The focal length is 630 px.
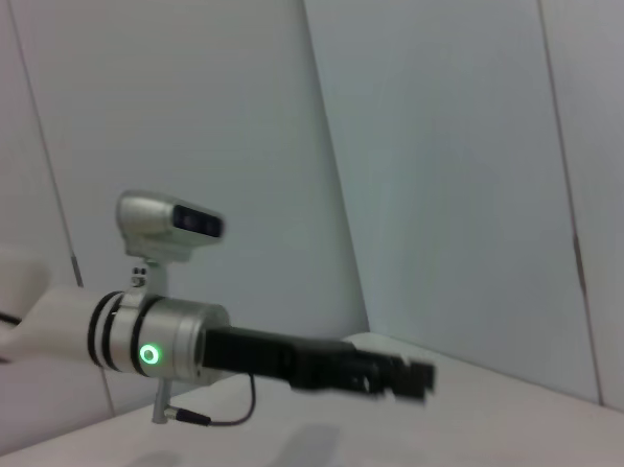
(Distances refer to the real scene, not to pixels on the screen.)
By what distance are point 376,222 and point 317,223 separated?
10.0 cm

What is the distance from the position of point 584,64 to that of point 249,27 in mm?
431

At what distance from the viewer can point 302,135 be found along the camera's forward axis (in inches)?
32.33

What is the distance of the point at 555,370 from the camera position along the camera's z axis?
23.61 inches

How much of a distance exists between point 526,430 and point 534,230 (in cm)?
18.1

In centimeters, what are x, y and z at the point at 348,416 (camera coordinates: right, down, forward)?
(3.8, 19.1, 66.3)

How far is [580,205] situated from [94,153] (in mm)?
528

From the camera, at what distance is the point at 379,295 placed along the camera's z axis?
81.1 centimetres

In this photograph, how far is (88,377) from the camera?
30.12 inches

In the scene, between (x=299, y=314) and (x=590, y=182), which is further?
(x=299, y=314)

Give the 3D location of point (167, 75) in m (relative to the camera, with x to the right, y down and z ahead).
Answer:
(-0.174, -0.191, 0.770)

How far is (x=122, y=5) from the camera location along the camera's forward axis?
0.736 metres

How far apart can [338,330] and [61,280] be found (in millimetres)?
365

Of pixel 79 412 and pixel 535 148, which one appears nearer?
pixel 535 148

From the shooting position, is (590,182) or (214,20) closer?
(590,182)

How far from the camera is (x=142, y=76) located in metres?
0.758

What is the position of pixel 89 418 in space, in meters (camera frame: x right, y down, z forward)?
(-0.269, 0.224, 0.772)

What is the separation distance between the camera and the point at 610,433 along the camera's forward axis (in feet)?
1.771

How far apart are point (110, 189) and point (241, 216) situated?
0.162 m

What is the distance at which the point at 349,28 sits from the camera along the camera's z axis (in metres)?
0.716

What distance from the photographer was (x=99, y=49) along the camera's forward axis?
733mm
